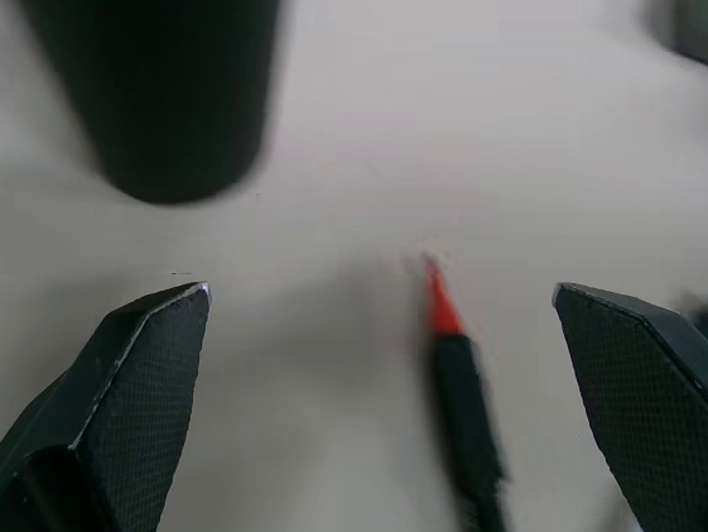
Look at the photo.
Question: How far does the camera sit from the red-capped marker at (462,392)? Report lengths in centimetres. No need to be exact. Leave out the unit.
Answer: 14

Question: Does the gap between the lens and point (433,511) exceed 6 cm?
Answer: Yes

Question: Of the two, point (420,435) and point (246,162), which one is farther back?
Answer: point (246,162)

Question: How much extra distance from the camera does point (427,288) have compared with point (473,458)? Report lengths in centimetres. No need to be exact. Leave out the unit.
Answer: 3

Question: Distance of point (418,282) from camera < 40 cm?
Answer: Yes

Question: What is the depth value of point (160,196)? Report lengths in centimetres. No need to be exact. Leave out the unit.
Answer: 16

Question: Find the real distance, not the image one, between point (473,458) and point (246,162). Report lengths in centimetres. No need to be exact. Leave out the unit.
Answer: 11

